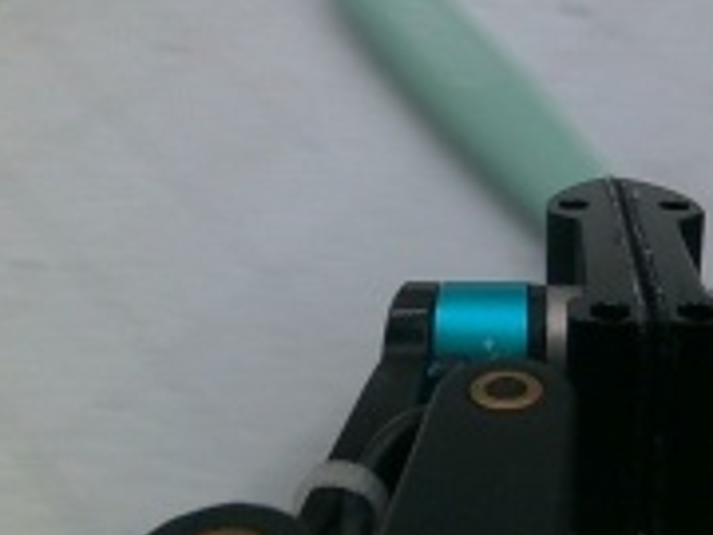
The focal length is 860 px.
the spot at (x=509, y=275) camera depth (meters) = 0.132
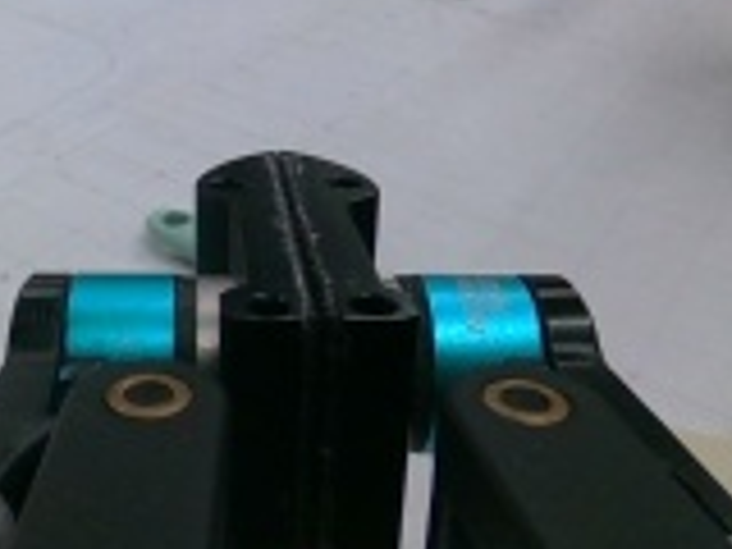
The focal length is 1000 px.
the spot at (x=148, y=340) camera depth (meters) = 0.076
